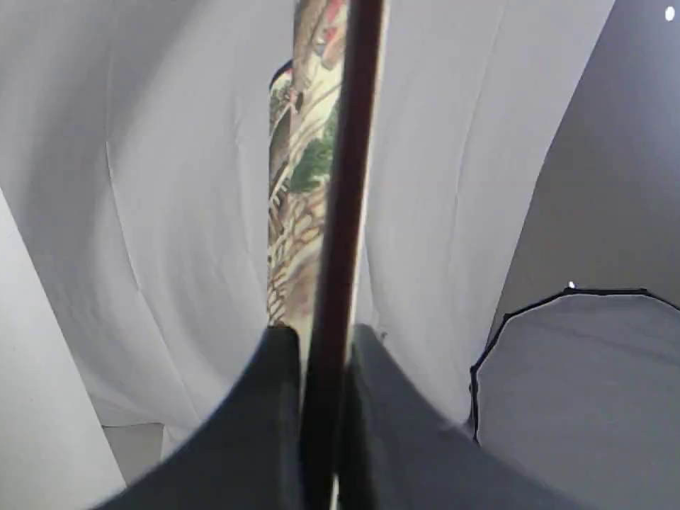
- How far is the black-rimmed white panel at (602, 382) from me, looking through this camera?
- 2.71 m
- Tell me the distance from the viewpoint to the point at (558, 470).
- 2.49 m
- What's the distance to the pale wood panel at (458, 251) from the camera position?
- This image doesn't seem to have a pale wood panel in it.
